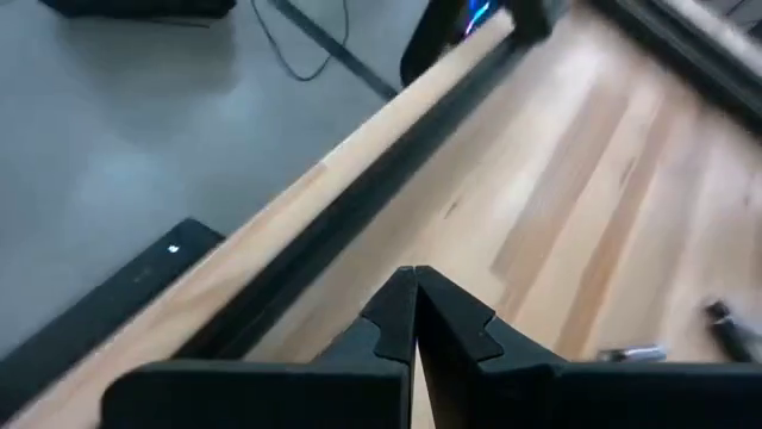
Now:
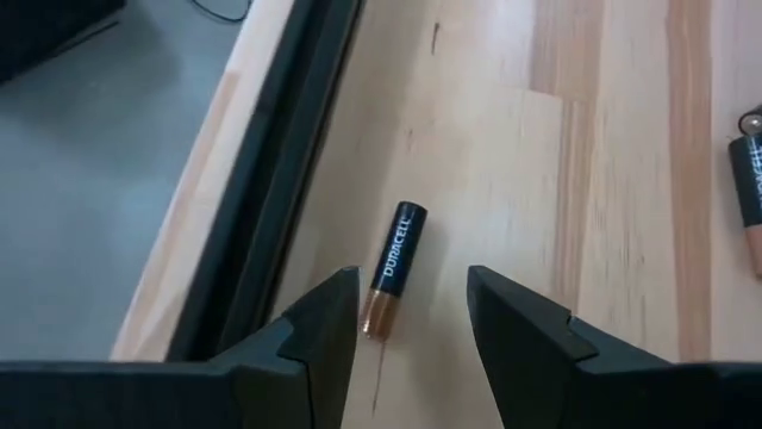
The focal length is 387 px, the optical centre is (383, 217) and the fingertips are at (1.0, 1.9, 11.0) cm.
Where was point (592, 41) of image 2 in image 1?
[539, 259]
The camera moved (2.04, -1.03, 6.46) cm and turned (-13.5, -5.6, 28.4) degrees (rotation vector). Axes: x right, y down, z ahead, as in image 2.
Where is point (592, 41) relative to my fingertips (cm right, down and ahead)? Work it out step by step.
Same point in image 1: (539, 259)
Lens distortion: small
Corrected for the turn = (539, 259) rotated by (13.5, 5.6, -28.4) degrees = (567, 76)
Disparity in y = 76 − 41 = 35 px
Pixels from centre = 76 − 217 = -141 px
Depth = (focal length × move down − pixels from centre × move ahead) ÷ disparity = (387 × (-1.03) − (-141) × 6.46) ÷ 35 = (-398.61 − (-910.86)) ÷ 35 = 512.25 ÷ 35 = 14.6 cm
Right of the camera ≈ 8.0 cm
Down from the camera ≈ -6.8 cm
From the fingertips = (right, down, depth) − fingertips = (8.0, -6.8, 14.6) − (1.0, 1.9, 11.0) = (7.0, -8.7, 3.6) cm
Between the fingers? no
